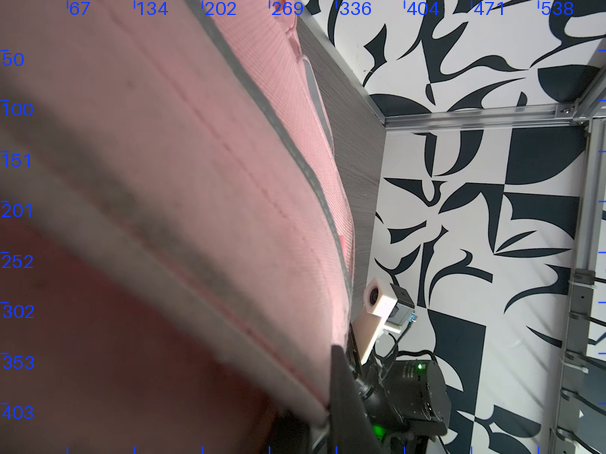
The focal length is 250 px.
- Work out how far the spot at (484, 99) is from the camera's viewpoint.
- 55.8 centimeters
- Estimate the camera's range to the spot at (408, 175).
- 71.2 centimeters
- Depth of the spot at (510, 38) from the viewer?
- 38.4 centimeters
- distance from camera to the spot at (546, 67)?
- 42.9 centimeters
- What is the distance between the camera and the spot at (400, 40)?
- 43.0 centimeters
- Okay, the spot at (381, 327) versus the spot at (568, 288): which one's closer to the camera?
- the spot at (381, 327)
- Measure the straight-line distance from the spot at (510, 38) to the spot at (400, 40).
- 17.1 centimeters
